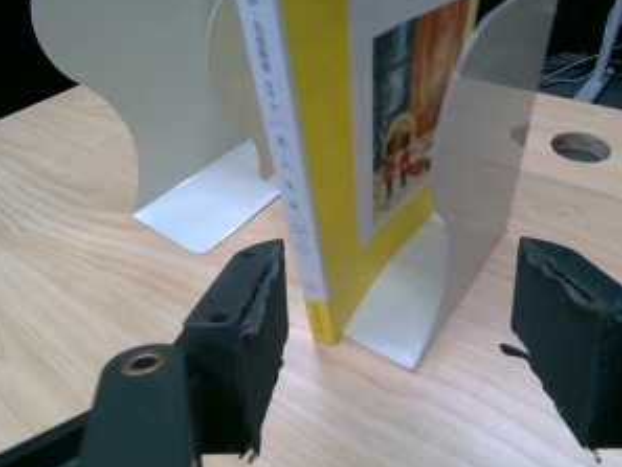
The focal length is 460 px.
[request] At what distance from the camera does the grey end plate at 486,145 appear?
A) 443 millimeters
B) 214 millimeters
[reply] B) 214 millimeters
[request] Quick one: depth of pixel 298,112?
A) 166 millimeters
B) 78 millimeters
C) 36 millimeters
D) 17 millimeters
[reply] A) 166 millimeters
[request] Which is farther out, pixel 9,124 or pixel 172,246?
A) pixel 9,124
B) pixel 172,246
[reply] A) pixel 9,124
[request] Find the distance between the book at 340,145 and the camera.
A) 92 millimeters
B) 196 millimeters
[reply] B) 196 millimeters
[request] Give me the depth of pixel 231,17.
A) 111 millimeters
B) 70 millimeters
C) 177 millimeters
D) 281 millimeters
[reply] D) 281 millimeters
